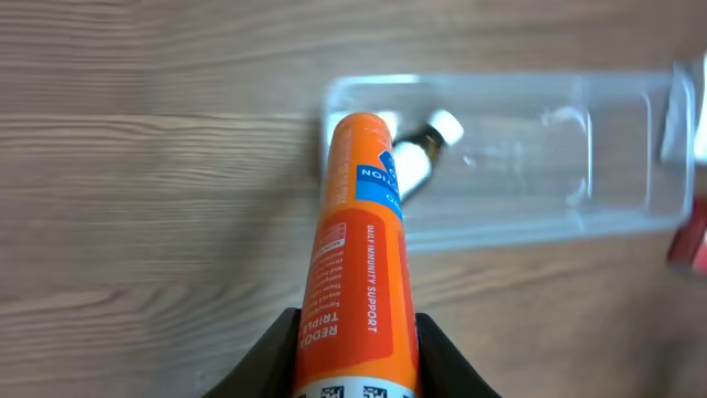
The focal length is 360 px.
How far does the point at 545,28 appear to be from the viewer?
0.387 m

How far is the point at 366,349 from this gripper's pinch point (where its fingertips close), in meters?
0.026

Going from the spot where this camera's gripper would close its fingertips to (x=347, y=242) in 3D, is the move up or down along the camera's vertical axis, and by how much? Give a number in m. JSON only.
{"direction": "up", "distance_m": 0.022}

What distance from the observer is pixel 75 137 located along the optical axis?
1.044 feet

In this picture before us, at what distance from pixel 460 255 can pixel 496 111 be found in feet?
0.528

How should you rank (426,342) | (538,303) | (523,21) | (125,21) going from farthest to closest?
(538,303)
(523,21)
(125,21)
(426,342)

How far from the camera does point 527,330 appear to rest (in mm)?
410

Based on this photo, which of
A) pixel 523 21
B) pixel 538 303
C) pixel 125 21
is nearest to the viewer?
pixel 125 21

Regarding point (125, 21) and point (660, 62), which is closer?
point (125, 21)

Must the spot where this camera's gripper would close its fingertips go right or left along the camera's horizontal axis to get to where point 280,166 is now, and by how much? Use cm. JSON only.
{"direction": "left", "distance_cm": 7.3}

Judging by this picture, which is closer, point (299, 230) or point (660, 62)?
point (299, 230)

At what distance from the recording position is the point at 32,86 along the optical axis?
0.310 m

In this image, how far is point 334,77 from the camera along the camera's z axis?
0.353m

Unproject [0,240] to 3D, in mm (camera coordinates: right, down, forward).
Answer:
(-314, 36, 314)

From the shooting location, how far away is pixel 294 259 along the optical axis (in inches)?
14.15

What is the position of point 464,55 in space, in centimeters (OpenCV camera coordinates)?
(11.4, -15.1, 37.4)

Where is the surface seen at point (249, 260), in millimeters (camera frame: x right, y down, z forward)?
(-105, 59, 352)

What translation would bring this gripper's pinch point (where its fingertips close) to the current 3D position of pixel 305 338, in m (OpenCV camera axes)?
(-0.010, -0.003, -0.017)

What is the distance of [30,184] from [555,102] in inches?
20.65

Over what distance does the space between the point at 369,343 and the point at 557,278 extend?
416mm

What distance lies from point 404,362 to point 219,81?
330mm

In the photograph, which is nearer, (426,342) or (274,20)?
(426,342)

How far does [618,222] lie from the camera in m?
0.420

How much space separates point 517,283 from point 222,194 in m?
0.332

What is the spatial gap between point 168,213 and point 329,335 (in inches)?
12.34

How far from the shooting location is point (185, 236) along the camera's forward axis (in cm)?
34.0

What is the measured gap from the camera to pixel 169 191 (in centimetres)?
33.5
